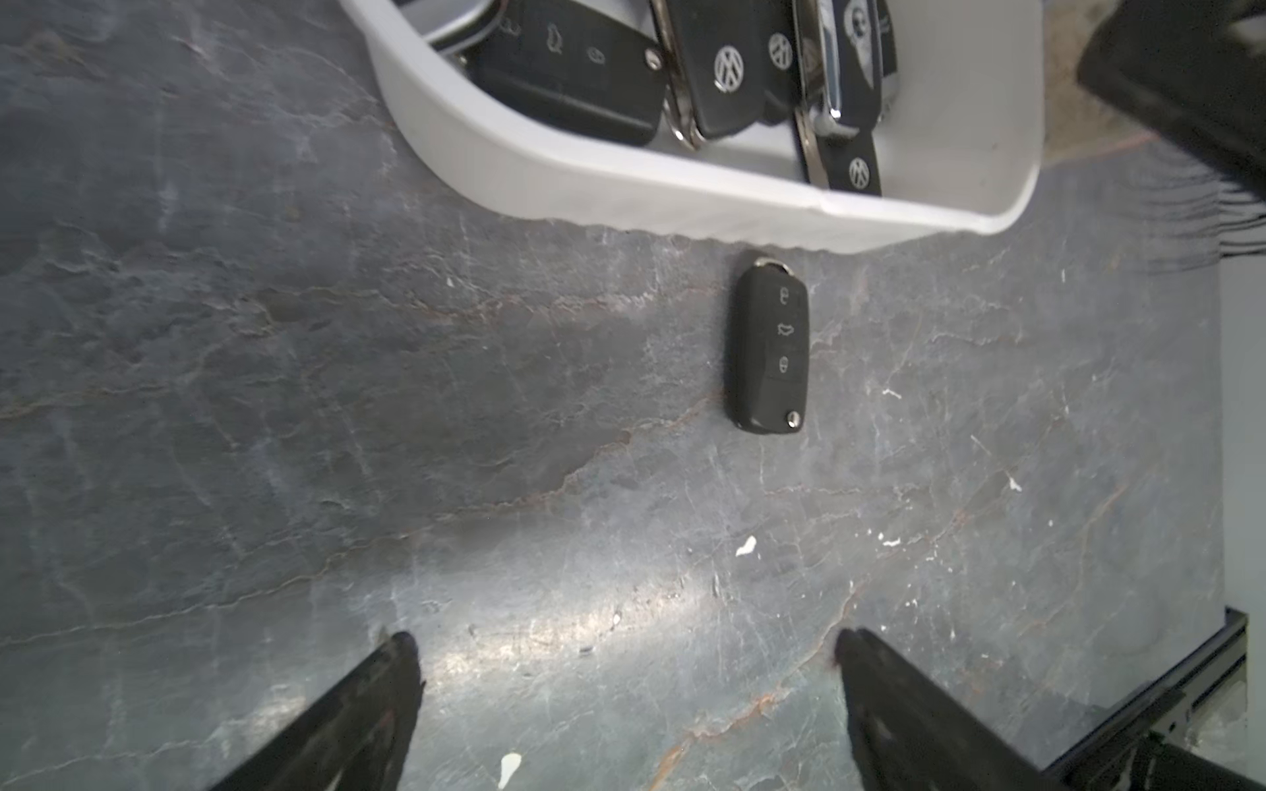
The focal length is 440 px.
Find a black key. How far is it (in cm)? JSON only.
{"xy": [767, 366], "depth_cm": 17.7}
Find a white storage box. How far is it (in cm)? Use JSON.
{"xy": [960, 130], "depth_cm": 19.6}
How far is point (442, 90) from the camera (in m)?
0.08
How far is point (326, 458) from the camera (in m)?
0.13
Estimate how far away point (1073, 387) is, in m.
0.32
